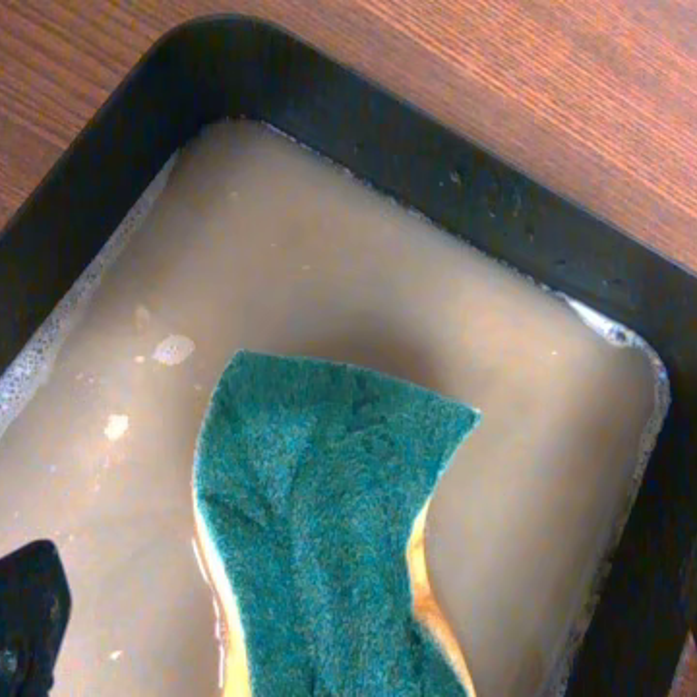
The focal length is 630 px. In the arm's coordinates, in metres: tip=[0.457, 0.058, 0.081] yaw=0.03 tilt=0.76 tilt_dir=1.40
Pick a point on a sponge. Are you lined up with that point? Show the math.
Sponge: pixel (330, 438)
Where the gripper would land, going straight down: (331, 558)
Gap right in the picture ~ -0.001 m
Gap up in the picture ~ 0.028 m
Picture right, in the arm's axes = (cos(yaw), sin(yaw)) = (cos(0.03), sin(0.03)) = (1.000, 0.030)
Picture up, in the arm's axes = (-sin(yaw), cos(yaw)) = (-0.030, 1.000)
Move = gap right * picture right + gap up * picture up = -0.001 * (1.000, 0.030) + 0.028 * (-0.030, 1.000) = (-0.002, 0.028) m
Target = tip + move = (0.457, 0.058) + (-0.002, 0.028) = (0.455, 0.086) m
Distance to move = sqrt((-0.002)**2 + 0.028**2) = 0.028 m
Lined up (within 0.02 m)? 0.028 >= 0.02, so no
